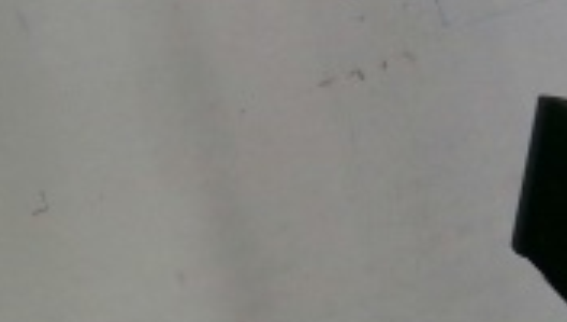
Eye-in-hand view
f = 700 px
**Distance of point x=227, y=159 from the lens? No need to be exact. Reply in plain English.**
Depth: 24 cm.

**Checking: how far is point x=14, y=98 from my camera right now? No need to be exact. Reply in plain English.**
Close to 23 cm.

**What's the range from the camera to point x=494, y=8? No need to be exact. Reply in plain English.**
That's 25 cm.

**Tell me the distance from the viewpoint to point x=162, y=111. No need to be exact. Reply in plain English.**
Approximately 24 cm.

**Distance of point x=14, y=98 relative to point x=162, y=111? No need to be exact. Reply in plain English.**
Roughly 5 cm.

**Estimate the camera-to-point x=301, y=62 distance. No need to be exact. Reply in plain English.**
Point x=301, y=62 sits about 24 cm away.

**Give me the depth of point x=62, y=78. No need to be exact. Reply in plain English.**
Approximately 23 cm.

